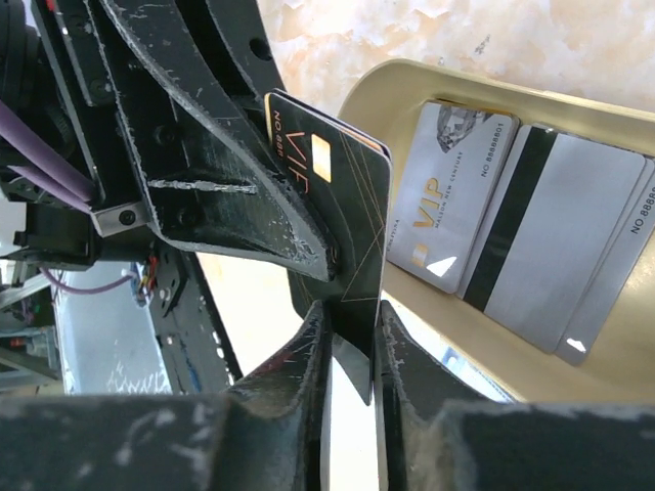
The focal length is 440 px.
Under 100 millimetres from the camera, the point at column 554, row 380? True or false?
false
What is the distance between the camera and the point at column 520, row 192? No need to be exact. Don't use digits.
one hundred eighty-six millimetres
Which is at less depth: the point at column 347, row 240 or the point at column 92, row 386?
the point at column 347, row 240
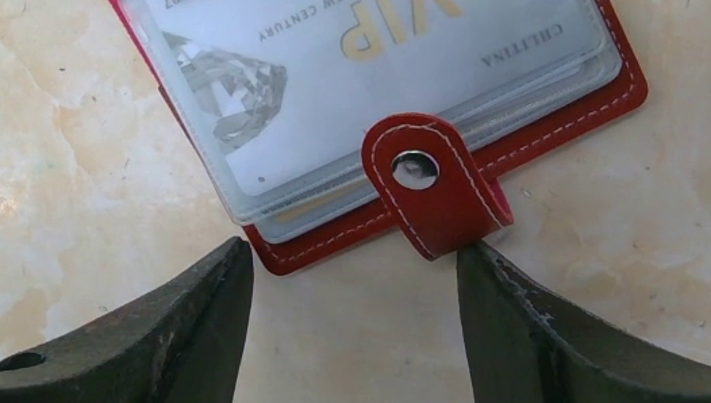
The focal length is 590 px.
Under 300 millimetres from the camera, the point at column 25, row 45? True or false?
true
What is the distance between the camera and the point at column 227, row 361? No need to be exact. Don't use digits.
one hundred twenty-five millimetres
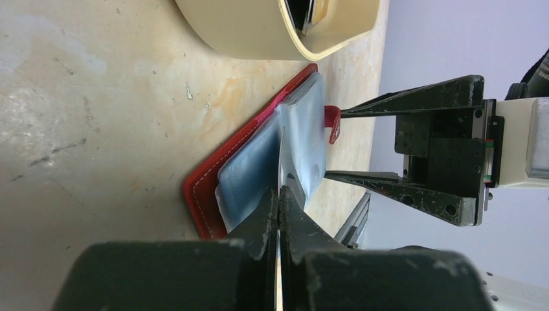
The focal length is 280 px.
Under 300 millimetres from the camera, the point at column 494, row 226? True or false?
false
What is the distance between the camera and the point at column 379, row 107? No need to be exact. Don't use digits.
two hundred thirty-four millimetres
